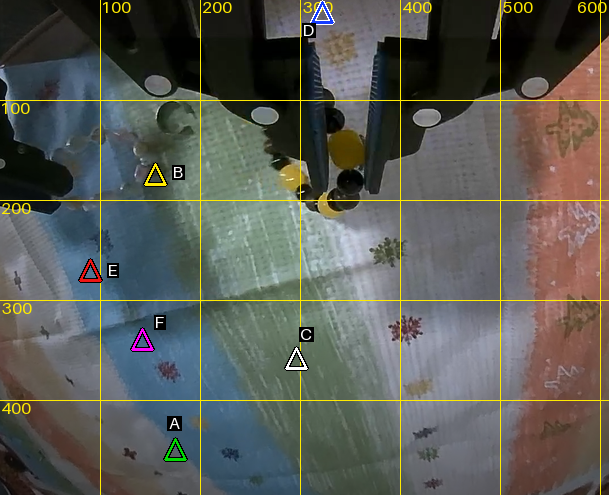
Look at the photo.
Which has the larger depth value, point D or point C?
point C
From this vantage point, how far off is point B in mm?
201 millimeters
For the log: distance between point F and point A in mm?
154 millimeters
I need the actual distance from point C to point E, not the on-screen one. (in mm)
173 millimeters
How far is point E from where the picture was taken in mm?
235 millimeters
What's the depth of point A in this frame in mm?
313 millimeters
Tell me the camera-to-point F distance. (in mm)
253 millimeters
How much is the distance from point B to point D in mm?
134 millimeters
